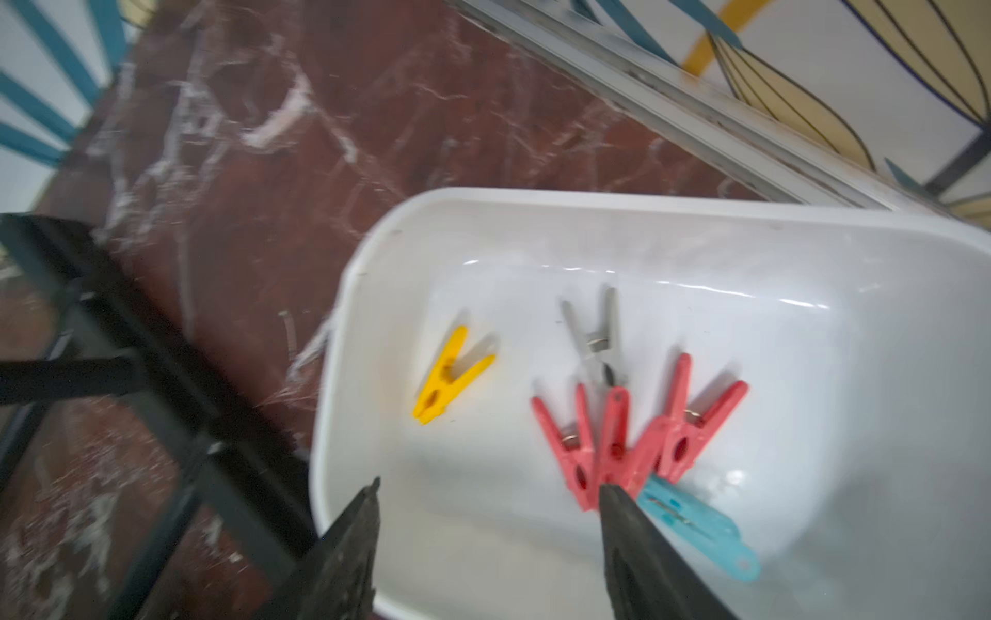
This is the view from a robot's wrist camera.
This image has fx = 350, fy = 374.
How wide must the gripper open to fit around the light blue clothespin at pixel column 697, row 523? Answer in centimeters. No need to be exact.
2cm
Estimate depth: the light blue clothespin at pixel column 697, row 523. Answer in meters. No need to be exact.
0.15m
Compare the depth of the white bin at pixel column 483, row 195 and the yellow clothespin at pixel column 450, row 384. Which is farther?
The yellow clothespin
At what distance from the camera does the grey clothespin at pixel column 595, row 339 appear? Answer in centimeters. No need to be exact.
18cm
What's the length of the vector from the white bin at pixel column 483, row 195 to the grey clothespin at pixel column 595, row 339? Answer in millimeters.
91mm
